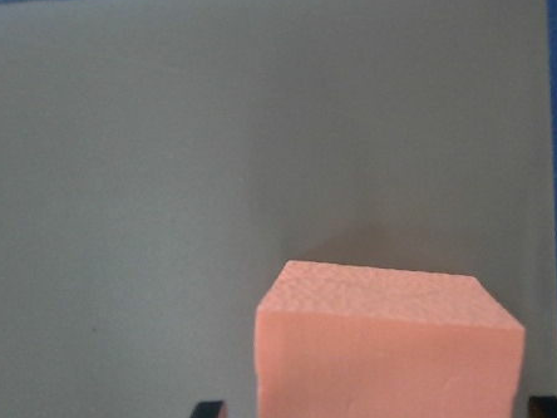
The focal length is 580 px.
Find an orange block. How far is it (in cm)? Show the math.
Position in the image: (388, 368)
Endpoints: (259, 385), (516, 385)
Size in the image = 516 - 259 = 257 px
Actual size: about 5.6 cm
Depth = focal length * actual size / size in the image = 580 * 5.6 / 257 = 12.6 cm
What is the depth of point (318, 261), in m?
0.186
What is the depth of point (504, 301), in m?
0.184
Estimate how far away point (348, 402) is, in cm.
12.8
